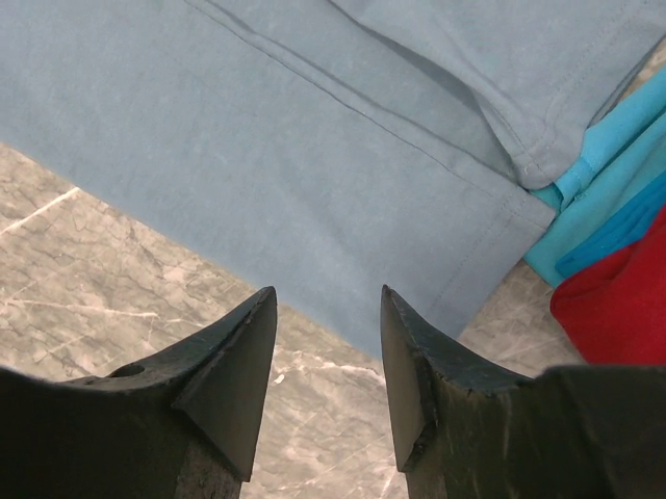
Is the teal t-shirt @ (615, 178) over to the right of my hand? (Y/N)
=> Y
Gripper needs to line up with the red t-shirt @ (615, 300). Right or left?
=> right
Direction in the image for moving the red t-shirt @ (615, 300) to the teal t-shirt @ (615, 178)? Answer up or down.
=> up
